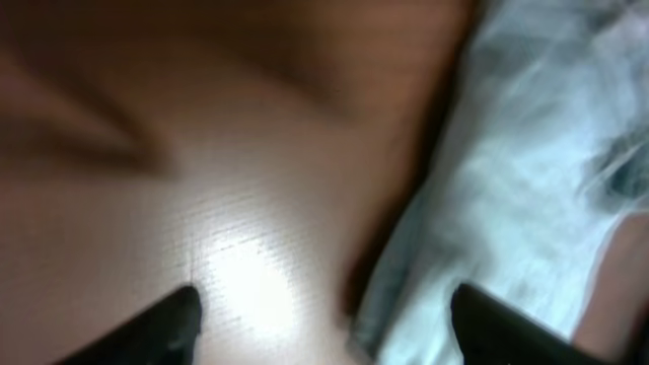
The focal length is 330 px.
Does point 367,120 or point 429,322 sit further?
point 429,322

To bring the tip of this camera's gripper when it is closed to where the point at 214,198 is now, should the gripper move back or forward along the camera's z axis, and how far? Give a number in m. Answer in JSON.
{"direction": "forward", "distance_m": 0.040}

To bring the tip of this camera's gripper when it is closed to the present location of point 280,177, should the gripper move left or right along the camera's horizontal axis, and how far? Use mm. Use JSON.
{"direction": "left", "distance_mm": 20}

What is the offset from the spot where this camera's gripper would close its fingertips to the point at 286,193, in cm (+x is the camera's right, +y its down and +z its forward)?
(-1.7, -2.9, 5.3)

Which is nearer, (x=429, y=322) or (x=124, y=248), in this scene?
(x=124, y=248)

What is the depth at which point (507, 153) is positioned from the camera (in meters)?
0.168

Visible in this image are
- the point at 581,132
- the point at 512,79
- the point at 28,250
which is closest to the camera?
the point at 28,250

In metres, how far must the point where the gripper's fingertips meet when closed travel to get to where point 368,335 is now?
0.109

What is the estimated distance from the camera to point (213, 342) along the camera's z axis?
0.513 ft

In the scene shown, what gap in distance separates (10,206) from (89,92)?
46 mm

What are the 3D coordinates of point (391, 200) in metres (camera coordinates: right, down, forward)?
(0.034, 0.009, 0.173)

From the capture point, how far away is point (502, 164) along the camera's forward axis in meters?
0.169

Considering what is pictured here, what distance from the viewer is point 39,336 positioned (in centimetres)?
12.5

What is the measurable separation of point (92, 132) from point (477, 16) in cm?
17.3

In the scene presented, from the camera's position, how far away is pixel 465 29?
0.159 meters

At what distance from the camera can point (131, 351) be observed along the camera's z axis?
0.062m

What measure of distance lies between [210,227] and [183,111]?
49 millimetres

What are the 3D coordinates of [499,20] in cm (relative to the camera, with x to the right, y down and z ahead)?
(8.4, -7.9, 15.9)

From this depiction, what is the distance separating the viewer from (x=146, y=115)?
117mm

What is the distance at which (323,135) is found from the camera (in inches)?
5.77

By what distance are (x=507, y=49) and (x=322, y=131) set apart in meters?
0.096

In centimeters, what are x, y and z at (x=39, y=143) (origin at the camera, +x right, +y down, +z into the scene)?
(-9.4, -1.3, 10.7)

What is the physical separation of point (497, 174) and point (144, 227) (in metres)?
0.166

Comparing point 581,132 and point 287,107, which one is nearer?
point 287,107

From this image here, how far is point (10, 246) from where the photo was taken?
11.2cm

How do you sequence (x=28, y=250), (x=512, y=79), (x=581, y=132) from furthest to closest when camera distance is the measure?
(x=581, y=132) > (x=512, y=79) > (x=28, y=250)

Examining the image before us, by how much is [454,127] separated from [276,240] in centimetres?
10.2
